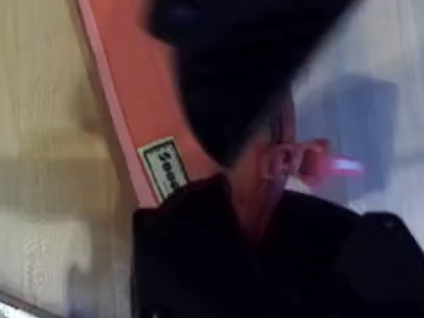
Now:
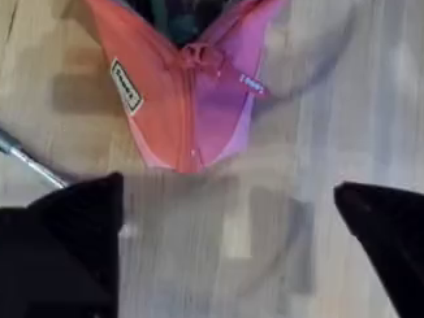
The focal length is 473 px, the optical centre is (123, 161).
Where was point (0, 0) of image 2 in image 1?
out of view
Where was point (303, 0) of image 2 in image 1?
hidden
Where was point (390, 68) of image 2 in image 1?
out of view
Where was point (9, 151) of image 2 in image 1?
out of view
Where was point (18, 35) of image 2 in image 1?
out of view
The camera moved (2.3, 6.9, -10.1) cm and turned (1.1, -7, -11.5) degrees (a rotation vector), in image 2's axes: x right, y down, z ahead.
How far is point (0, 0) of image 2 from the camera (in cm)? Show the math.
In image 1: out of view, so can't triangulate
Estimated depth ≈ 37.1 cm
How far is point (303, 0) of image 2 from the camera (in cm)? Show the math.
In image 1: hidden, so can't triangulate
Estimated depth ≈ 36.9 cm
